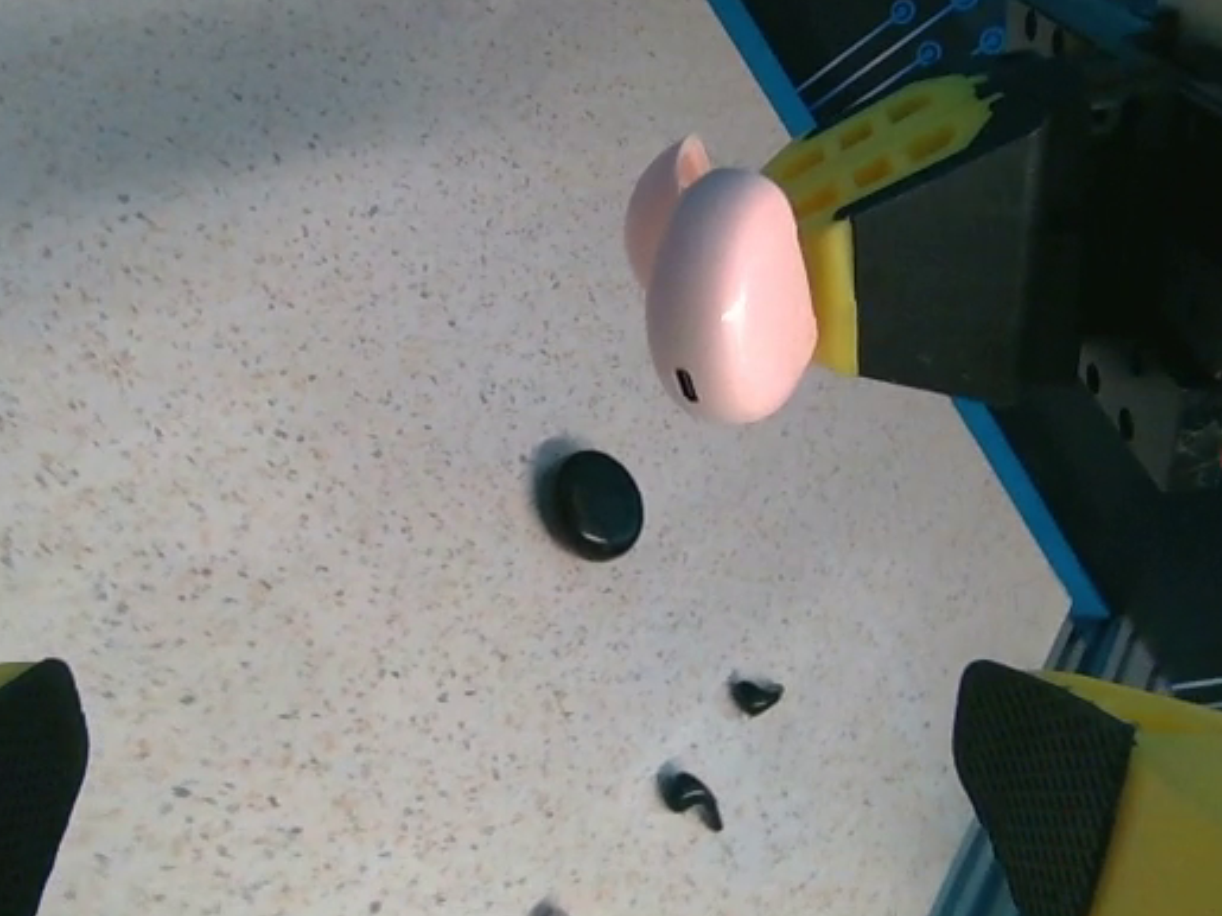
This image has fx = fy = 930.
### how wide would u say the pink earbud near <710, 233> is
2.9 cm.

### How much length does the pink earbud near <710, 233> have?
5.6 cm.

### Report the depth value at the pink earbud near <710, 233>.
15.7 cm.

